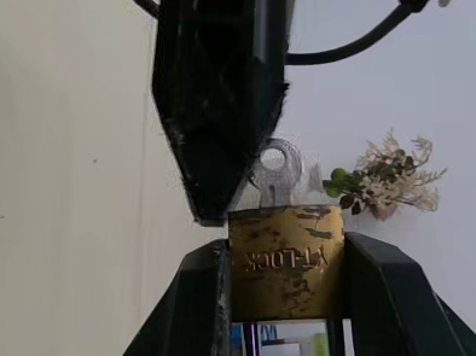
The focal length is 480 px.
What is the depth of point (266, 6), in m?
0.09
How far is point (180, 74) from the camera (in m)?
0.09
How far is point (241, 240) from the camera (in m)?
0.10
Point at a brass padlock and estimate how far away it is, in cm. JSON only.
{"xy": [285, 263], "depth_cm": 9.5}
